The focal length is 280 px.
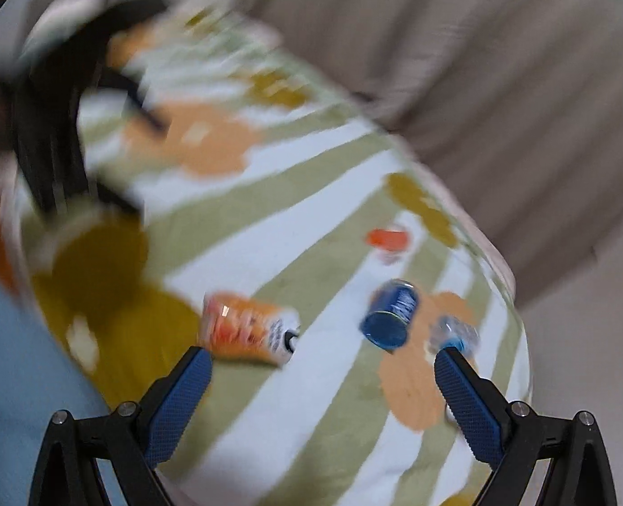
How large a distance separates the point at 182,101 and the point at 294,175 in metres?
0.273

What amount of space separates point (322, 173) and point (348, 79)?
0.736 metres

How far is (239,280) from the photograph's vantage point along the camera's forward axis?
0.919ft

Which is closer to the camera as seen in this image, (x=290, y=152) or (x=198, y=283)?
(x=198, y=283)

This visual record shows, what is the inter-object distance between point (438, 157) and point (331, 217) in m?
0.853

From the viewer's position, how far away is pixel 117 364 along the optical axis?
177 mm

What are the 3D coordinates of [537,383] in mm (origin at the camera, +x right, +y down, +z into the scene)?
(714, 396, 576)

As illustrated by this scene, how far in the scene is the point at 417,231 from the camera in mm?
517

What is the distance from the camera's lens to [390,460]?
220 mm

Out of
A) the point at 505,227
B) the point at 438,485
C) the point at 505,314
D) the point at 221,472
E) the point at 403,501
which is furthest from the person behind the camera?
the point at 505,227

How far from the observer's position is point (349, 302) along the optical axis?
13.50 inches

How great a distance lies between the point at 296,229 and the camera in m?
0.374

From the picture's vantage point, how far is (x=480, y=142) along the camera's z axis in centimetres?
89.6

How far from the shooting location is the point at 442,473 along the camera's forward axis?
8.97 inches

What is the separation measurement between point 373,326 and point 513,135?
1.024m

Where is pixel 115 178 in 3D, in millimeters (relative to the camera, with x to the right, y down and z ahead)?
(-239, -96, 267)

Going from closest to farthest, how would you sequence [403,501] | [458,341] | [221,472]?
[221,472] < [403,501] < [458,341]

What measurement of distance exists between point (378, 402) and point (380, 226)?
0.308m

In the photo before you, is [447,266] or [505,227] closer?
[447,266]

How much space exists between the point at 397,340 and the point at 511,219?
1004 millimetres

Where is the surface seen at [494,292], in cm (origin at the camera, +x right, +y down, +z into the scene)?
(40.0, 7.9, 50.4)

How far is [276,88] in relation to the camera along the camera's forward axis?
672mm

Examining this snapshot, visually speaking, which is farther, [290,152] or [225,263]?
[290,152]
